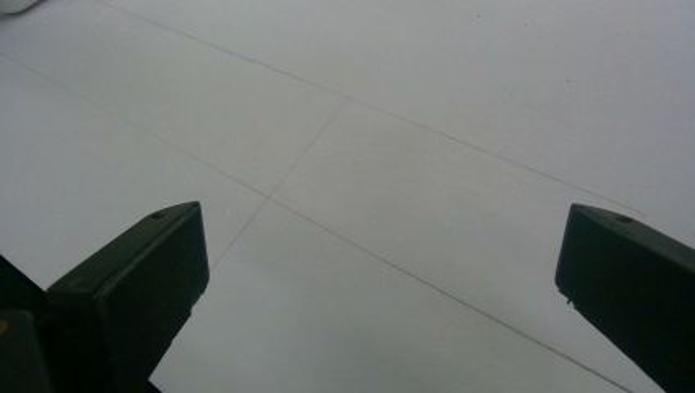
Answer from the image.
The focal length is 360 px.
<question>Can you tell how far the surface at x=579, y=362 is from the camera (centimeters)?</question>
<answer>16.2 centimeters.</answer>
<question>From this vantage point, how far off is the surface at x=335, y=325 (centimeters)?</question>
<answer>17.8 centimeters.</answer>
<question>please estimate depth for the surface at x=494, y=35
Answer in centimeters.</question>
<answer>27.4 centimeters.</answer>
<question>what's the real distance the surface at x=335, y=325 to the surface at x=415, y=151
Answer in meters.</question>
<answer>0.116 meters.</answer>
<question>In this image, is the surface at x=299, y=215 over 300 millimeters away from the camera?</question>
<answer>No.</answer>
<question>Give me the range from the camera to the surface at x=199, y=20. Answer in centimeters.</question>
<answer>31.2 centimeters.</answer>
